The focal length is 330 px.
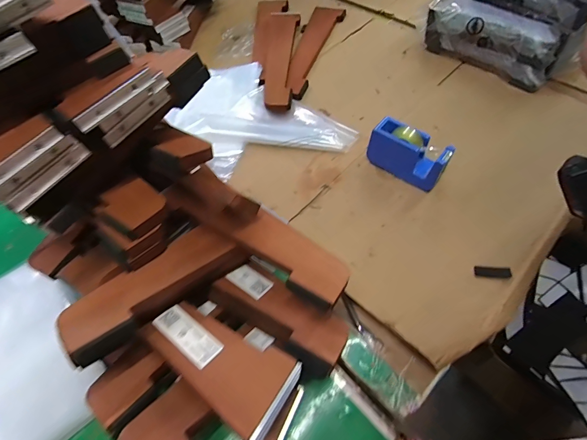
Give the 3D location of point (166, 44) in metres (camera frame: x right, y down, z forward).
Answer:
(-0.299, -0.415, 0.776)

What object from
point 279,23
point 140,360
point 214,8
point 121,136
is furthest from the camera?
point 214,8

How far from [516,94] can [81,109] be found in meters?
0.773

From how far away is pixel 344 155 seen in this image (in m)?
0.618

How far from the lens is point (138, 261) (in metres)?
0.343

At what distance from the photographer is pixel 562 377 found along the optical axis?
80.4 centimetres

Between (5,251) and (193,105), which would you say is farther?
(193,105)

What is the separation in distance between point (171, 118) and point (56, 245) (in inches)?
14.26

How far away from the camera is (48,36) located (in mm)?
302

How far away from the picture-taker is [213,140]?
64.6 cm

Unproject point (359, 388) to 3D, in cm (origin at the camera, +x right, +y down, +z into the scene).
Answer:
(8.6, 22.0, 42.9)

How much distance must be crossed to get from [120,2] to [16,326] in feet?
2.233

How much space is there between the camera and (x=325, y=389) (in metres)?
0.431

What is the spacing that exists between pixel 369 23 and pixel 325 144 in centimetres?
41.7

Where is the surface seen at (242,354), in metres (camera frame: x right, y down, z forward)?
(-0.051, 0.134, 0.327)

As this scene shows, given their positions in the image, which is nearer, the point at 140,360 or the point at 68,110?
the point at 68,110

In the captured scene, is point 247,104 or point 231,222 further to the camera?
point 247,104

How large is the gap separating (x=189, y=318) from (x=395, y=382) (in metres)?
0.277

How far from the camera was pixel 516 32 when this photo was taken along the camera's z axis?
61.8cm

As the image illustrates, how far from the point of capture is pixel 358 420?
40.8 cm

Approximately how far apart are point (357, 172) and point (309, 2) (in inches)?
23.49

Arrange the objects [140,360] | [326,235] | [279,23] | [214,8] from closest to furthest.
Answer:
[140,360] < [326,235] < [279,23] < [214,8]

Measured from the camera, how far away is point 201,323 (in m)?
0.350
